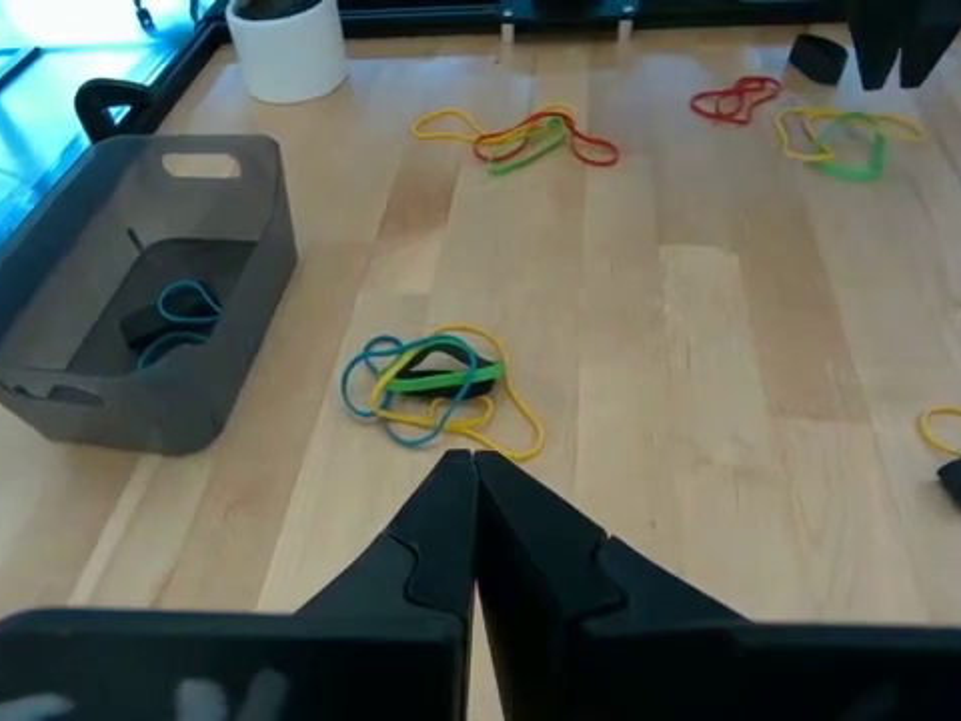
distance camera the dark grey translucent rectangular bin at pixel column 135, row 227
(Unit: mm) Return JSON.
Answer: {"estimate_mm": 466}
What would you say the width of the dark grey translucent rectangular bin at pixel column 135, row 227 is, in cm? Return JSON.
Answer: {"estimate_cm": 21.8}
